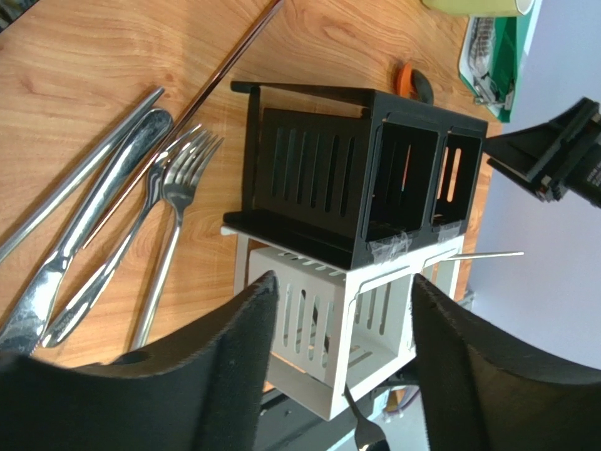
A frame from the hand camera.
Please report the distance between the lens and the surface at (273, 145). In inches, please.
Roughly 12 inches
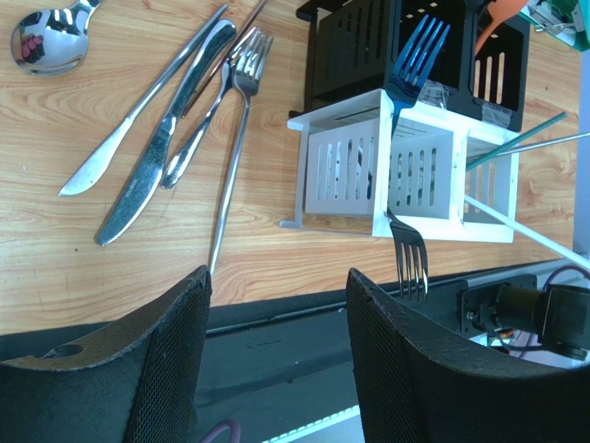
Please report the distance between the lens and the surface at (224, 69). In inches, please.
Roughly 14 inches
